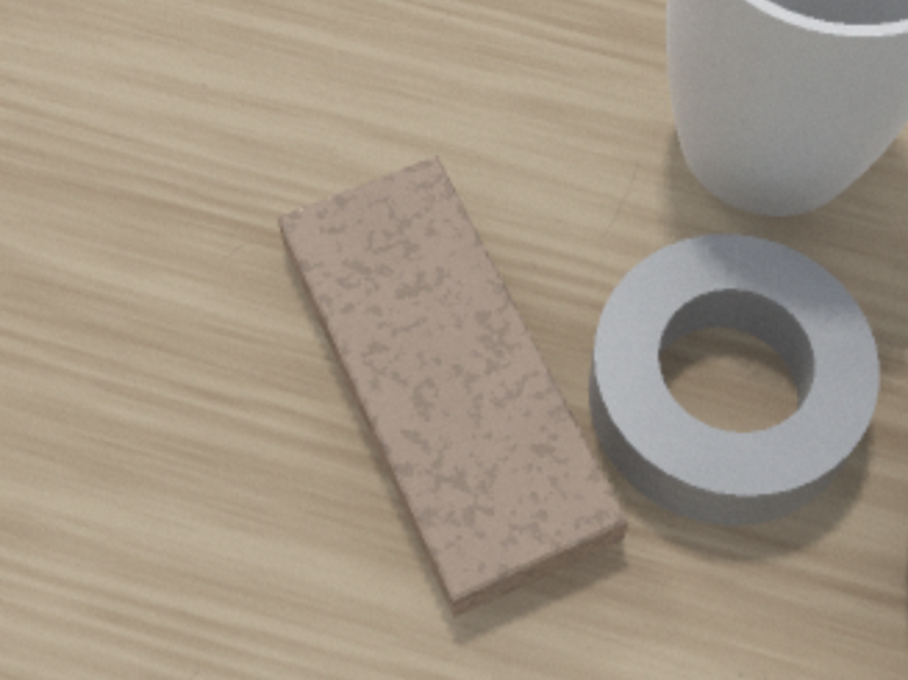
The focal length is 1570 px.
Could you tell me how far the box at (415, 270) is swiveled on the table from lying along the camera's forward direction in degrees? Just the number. 23
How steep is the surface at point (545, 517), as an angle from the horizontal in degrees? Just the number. 0
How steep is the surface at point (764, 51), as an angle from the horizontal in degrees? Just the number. 89
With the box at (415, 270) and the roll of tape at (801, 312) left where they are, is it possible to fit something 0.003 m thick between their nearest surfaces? Yes
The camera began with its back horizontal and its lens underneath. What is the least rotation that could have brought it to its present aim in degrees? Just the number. 25
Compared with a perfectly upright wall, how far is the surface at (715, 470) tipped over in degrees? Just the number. 90
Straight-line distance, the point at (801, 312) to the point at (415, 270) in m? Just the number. 0.081
